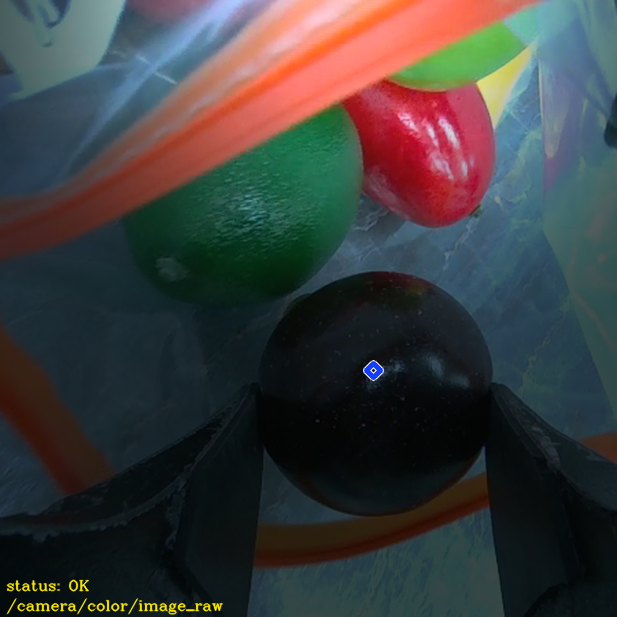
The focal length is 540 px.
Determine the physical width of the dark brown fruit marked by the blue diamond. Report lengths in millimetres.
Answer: Close to 59 mm.
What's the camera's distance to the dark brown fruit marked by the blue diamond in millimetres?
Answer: Roughly 124 mm from the viewpoint.
